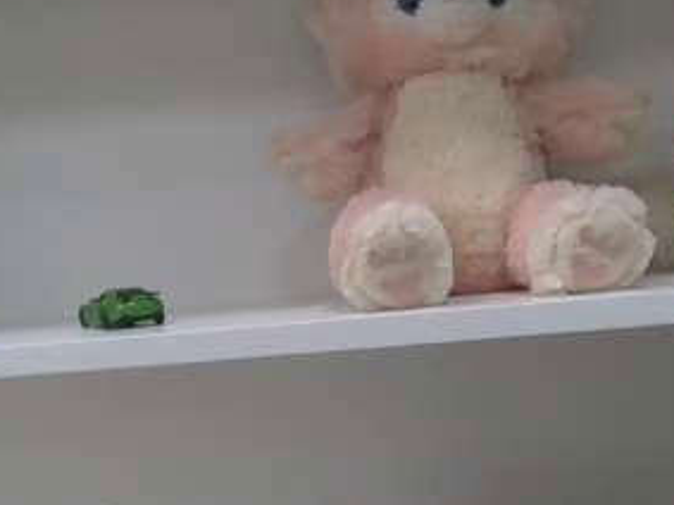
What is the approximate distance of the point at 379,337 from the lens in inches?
20.53

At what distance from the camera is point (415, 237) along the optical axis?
534 millimetres

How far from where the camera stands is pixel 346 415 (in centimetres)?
76.1

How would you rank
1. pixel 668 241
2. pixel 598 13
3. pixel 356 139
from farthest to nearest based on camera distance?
pixel 598 13 → pixel 668 241 → pixel 356 139

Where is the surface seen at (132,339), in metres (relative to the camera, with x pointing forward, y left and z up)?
(0.527, 0.116, -0.050)

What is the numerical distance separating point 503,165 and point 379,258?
0.422 ft

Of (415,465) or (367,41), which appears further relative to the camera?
(415,465)

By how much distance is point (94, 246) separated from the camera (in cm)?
76.9

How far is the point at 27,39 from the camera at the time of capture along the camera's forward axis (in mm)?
769

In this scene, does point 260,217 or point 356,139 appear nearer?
point 356,139

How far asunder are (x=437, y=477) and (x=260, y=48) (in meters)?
0.374

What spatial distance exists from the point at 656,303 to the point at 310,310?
20.8 cm

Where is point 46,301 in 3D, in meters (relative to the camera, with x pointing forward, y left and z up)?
(0.772, 0.243, -0.041)

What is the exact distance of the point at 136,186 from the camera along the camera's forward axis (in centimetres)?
76.7

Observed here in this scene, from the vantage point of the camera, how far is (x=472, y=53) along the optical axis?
633mm

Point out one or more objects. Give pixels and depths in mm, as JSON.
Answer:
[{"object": "pink plush", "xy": [467, 127], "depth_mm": 620}]

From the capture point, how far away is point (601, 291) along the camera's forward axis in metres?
0.543

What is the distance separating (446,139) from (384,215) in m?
0.107
